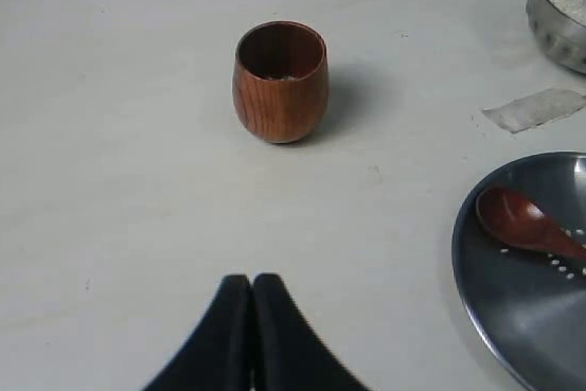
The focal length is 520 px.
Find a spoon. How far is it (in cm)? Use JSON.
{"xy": [507, 214], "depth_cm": 36.5}
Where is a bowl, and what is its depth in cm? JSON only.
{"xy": [558, 34], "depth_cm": 43.8}
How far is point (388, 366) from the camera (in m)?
0.329
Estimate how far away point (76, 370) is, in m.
0.332
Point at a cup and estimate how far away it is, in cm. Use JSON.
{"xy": [266, 104], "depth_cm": 37.5}
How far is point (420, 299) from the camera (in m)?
0.353
